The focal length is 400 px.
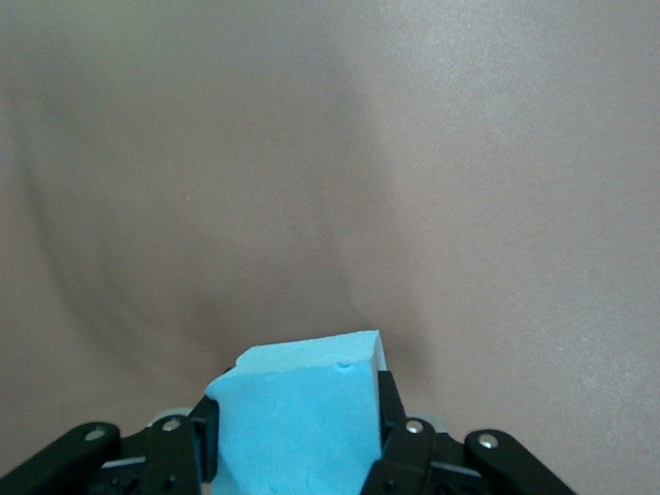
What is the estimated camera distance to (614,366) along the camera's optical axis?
0.16m

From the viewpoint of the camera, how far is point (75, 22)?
0.22 metres

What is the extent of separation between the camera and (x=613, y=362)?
157mm

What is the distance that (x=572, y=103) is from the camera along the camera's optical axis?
0.16 m

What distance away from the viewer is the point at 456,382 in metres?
0.17

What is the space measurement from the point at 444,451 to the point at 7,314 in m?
0.24

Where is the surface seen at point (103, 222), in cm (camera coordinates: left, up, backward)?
(12.3, 1.6, -21.2)

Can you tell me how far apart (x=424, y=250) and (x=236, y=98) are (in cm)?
11.7

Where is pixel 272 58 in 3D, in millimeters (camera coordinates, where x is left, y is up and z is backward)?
(29, 94, -192)

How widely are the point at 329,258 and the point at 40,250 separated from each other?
165 mm

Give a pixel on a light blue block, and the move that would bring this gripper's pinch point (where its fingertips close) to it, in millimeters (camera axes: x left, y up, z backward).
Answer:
[298, 413], offset (0, 15, 48)

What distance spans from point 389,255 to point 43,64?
221 mm

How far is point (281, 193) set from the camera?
190 mm

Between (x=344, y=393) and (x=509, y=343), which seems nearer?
(x=344, y=393)

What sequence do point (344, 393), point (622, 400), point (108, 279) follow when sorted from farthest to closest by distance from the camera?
point (108, 279) > point (622, 400) > point (344, 393)

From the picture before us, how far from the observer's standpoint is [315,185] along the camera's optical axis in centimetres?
18.6

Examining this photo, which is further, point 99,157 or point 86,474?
point 99,157

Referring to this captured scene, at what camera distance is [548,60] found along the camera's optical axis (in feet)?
0.54
